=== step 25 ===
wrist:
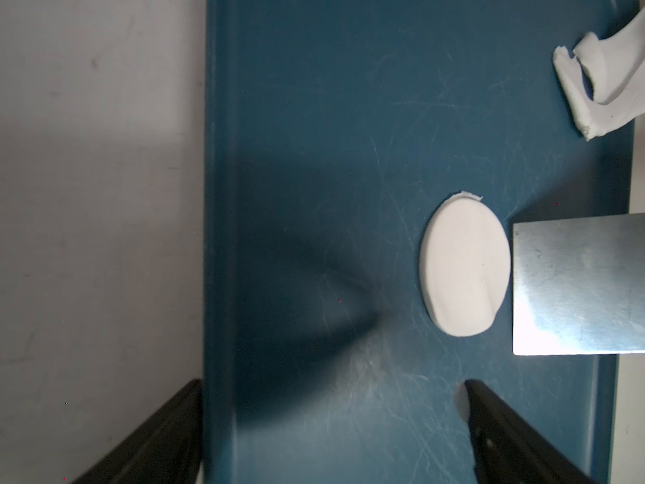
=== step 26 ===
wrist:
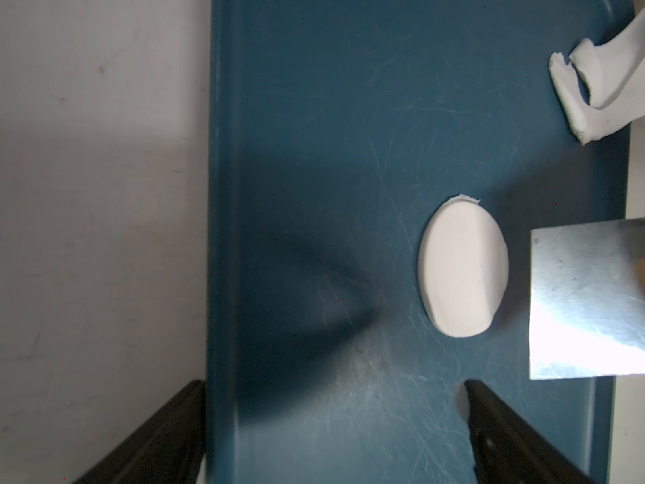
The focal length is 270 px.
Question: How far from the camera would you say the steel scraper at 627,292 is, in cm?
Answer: Roughly 11 centimeters.

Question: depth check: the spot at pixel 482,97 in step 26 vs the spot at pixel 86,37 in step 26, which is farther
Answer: The spot at pixel 482,97 in step 26.

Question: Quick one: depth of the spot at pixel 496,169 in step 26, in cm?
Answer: Roughly 14 centimeters.

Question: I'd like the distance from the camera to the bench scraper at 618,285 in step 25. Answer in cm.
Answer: Roughly 13 centimeters.

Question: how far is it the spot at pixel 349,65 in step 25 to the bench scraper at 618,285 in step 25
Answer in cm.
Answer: Roughly 17 centimeters.

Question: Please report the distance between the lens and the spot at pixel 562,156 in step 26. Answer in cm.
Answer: Roughly 16 centimeters.

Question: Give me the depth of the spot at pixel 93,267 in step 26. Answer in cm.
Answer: Roughly 9 centimeters.

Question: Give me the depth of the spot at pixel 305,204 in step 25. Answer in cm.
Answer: Roughly 10 centimeters.

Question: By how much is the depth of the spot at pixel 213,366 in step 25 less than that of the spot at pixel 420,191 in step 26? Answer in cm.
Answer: 3 centimeters.

